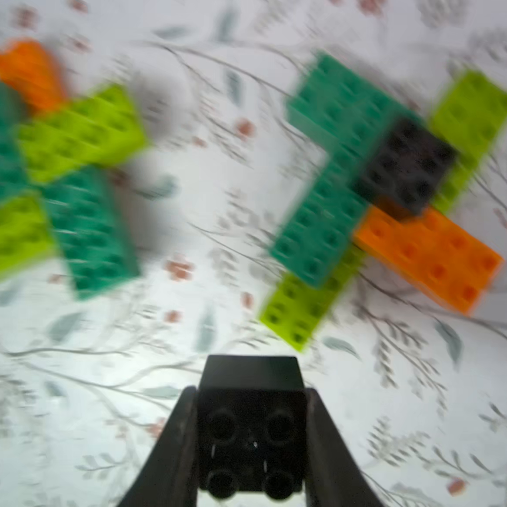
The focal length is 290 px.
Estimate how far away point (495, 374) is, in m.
0.17
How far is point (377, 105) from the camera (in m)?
0.15
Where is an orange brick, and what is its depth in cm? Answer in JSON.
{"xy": [426, 248], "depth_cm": 14.0}
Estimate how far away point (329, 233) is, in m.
0.14
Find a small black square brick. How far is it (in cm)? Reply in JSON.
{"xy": [412, 160], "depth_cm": 12.5}
